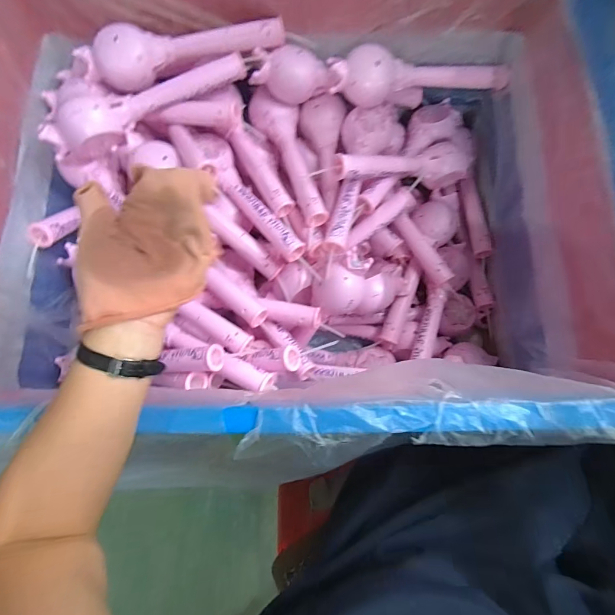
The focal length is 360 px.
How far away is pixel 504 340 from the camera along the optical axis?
63.1cm

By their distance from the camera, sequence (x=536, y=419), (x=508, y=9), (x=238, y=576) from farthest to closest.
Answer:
(x=238, y=576), (x=508, y=9), (x=536, y=419)

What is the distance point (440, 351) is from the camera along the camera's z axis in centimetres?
66.2

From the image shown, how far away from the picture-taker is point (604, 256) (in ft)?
1.300

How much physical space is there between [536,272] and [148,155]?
608 millimetres

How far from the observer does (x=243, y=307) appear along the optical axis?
0.559 metres

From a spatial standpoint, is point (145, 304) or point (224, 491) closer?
point (145, 304)

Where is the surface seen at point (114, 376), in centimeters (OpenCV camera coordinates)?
(-14.8, 5.3, 28.3)

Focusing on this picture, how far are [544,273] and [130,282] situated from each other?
20.97 inches

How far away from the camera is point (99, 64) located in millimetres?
554

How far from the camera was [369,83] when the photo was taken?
57.3 cm

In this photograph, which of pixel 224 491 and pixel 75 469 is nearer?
pixel 75 469

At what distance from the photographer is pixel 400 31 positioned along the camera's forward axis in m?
0.531

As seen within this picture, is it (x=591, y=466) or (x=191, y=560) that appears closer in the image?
(x=591, y=466)

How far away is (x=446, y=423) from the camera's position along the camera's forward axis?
0.314 metres

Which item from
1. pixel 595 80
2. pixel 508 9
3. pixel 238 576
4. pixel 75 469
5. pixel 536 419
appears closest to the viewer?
pixel 75 469

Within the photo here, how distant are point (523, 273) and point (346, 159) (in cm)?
33.2

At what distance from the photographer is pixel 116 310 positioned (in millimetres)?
274

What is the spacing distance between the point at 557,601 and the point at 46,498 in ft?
1.629

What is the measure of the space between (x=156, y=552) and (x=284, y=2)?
3.996ft

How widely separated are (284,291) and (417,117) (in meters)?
0.425

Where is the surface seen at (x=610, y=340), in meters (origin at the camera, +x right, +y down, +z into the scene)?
(0.338, 0.036, 0.390)

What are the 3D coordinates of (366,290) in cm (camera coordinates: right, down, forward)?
(10.2, -3.1, 61.1)
